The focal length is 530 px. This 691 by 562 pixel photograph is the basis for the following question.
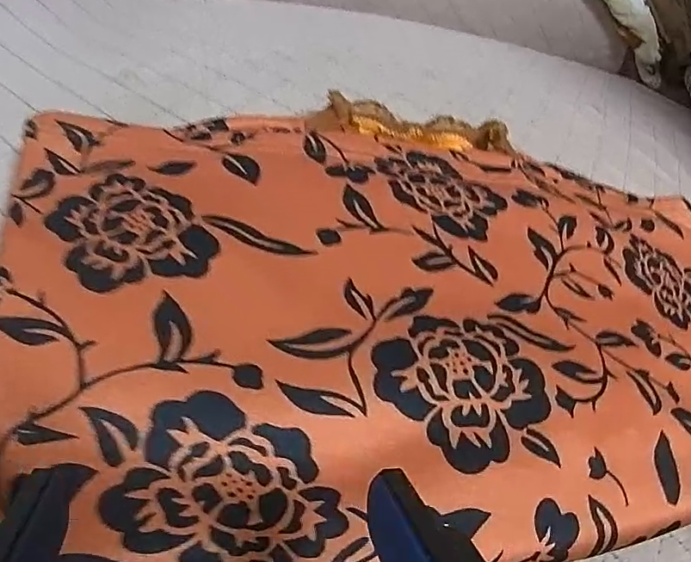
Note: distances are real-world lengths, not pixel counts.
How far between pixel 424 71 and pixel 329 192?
28.0 cm

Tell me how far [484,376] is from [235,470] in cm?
11.1

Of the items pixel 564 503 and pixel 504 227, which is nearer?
pixel 564 503

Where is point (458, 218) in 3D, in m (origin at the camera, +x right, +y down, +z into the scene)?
(0.067, -0.037, 0.302)

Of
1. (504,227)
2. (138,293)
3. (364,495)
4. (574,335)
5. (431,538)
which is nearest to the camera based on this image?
(431,538)

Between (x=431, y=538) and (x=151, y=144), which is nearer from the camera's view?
(x=431, y=538)

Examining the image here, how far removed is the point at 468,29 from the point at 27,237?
646 millimetres

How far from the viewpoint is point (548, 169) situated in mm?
392

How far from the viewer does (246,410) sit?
18.5 cm

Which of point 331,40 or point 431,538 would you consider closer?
point 431,538

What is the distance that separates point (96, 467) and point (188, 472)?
1.27 inches

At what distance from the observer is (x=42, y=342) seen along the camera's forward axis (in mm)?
176

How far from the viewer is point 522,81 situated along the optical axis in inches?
22.00

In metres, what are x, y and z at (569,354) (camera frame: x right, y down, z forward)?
(0.113, 0.033, 0.244)

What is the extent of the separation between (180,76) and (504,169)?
0.845 feet

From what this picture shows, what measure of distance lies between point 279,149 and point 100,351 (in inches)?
6.78

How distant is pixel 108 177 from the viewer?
0.251m

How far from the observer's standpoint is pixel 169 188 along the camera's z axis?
256mm

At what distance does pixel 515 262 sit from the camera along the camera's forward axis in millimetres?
291

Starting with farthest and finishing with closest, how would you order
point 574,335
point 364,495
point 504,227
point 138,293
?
point 504,227, point 574,335, point 138,293, point 364,495

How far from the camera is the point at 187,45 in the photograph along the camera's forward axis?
0.434m

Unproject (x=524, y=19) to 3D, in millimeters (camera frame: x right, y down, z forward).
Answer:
(276, -370, 660)

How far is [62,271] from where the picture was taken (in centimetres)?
20.1
